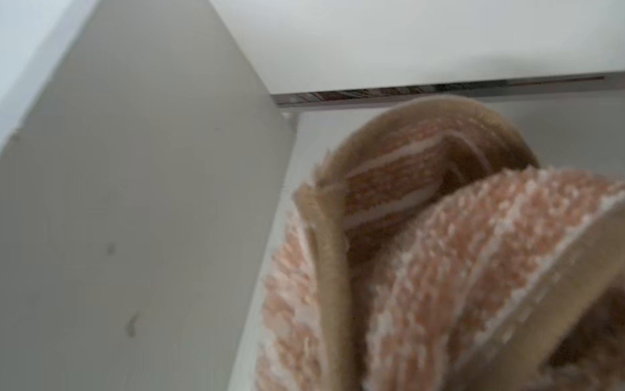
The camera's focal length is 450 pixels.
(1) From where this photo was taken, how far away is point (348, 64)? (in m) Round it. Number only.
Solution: 0.18
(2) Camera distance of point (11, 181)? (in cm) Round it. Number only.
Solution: 11
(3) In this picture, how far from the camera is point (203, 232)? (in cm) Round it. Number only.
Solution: 17
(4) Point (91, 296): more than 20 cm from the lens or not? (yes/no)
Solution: No
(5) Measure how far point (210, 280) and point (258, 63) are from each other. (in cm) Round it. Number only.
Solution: 8
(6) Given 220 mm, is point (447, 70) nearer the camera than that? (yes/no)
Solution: Yes
